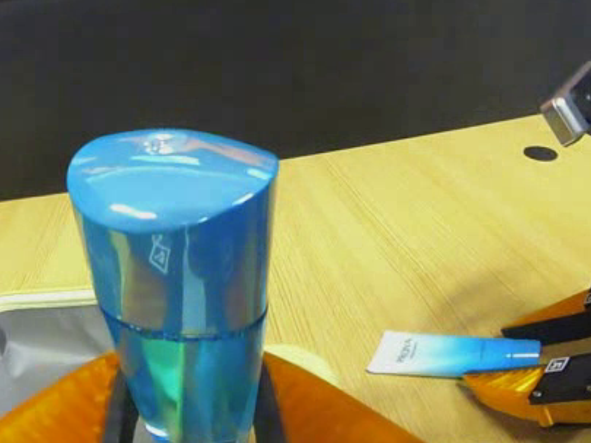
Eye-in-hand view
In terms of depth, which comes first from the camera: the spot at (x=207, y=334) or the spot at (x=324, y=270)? the spot at (x=207, y=334)
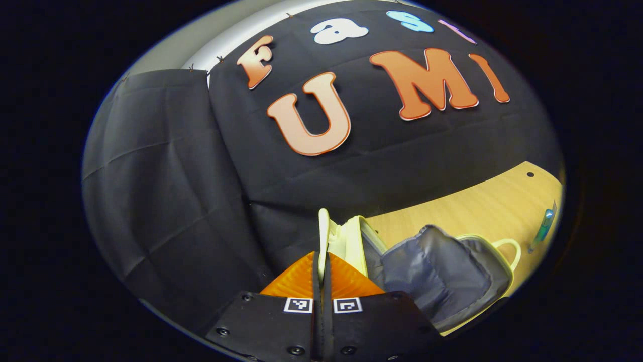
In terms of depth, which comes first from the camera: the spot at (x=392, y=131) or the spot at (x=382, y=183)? the spot at (x=392, y=131)
